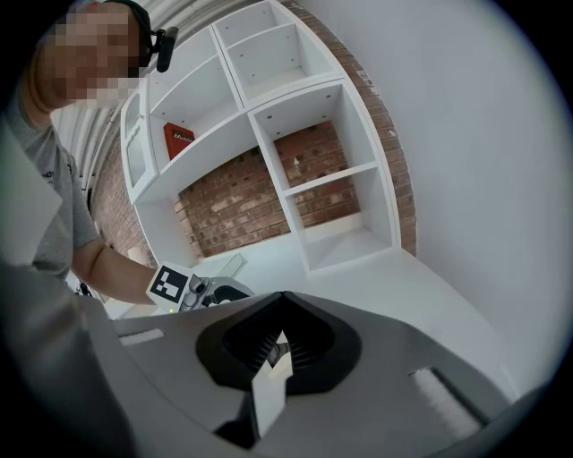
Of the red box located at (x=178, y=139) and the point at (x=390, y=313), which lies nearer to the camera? the point at (x=390, y=313)
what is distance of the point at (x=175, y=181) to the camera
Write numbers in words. four hundred ninety-nine millimetres
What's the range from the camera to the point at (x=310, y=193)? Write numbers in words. six hundred twenty-six millimetres
